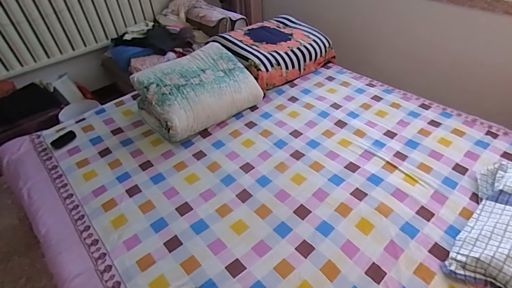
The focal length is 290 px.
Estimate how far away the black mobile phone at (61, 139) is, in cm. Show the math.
Opposite edges: (52, 147), (75, 132)
True span across the line of sight ~ 12.8 cm
Span in the image = sqrt((75 - 52)**2 + (147 - 132)**2) = 27 px
Distance from the camera = focal length * true span / span in the image = 290 * 12.8 / 27 = 137.5 cm
